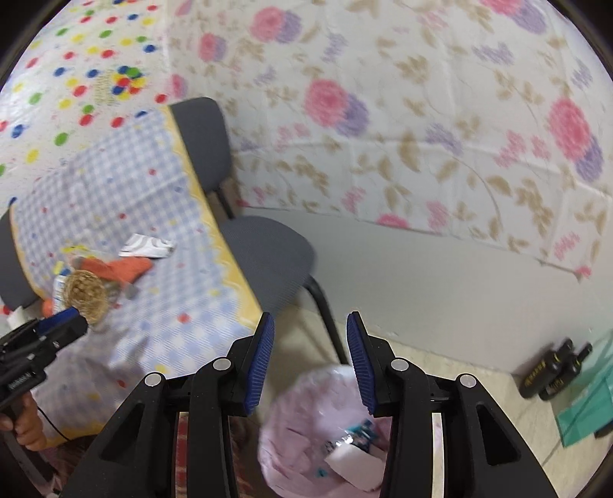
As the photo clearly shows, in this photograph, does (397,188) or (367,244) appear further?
(367,244)

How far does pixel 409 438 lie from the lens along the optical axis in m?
0.045

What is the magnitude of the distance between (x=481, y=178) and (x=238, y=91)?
0.624 m

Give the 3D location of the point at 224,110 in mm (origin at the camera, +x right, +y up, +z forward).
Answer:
(-253, 453, 570)

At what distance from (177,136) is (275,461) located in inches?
27.43

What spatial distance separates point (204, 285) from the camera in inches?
12.79

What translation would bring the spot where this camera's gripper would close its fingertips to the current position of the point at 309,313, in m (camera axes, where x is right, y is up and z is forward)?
(0.000, -0.161, 0.748)

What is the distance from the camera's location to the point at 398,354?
666mm

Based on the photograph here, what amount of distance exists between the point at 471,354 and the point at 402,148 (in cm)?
59.9

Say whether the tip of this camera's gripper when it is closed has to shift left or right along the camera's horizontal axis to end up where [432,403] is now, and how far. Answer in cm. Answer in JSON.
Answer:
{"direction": "right", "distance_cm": 4.1}

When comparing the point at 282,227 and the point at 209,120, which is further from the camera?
the point at 209,120

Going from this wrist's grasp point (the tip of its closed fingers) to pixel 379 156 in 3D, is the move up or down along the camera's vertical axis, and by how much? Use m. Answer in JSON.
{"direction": "up", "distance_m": 0.246}

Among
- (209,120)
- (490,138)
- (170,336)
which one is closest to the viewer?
(170,336)

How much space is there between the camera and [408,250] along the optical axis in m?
0.505

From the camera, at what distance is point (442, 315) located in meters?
0.538

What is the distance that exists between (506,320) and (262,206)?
0.770 meters

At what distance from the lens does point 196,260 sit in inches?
15.85

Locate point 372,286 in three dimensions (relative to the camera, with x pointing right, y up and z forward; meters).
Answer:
(0.174, -0.069, 0.633)

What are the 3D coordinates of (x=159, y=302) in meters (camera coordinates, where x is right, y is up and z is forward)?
(-0.232, -0.064, 0.309)

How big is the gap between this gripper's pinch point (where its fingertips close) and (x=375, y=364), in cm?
5.5

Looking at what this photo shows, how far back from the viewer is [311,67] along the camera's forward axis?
1.230ft

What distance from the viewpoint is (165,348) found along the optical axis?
238 millimetres

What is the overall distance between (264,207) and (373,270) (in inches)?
14.80

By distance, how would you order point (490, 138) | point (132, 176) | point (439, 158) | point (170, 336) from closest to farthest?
point (170, 336), point (490, 138), point (439, 158), point (132, 176)

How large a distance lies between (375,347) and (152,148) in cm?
61.6

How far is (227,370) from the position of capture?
0.073 m

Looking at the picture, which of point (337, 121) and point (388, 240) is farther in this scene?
point (388, 240)
